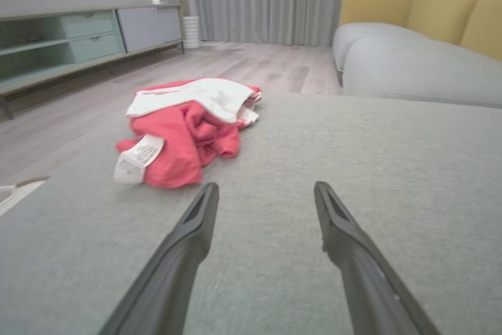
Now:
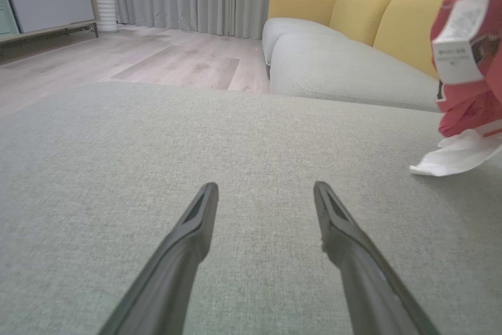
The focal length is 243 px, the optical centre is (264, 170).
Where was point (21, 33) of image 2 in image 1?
[126, 53]
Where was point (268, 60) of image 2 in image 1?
[340, 66]
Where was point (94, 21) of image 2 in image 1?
[181, 39]
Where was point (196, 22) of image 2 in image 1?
[268, 34]
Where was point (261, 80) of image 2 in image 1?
[332, 86]
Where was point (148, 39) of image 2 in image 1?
[225, 53]
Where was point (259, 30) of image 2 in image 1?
[329, 38]
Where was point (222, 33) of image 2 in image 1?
[291, 43]
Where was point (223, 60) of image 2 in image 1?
[293, 69]
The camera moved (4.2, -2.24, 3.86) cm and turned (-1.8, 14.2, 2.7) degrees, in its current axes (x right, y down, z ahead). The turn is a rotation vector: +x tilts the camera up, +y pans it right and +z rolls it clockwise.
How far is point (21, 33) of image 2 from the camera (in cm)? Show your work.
In image 1: (126, 53)
Lens distortion: too large to triangulate
Estimated depth ≈ 154.8 cm
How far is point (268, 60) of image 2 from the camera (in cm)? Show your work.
In image 1: (340, 66)
Lens distortion: small
Without the rotation = (340, 66) rotated by (1.8, -14.2, -2.7) degrees = (273, 59)
Parallax in x = 273 - 268 = 5 px, too small to triangulate
Estimated depth ≈ 173.4 cm
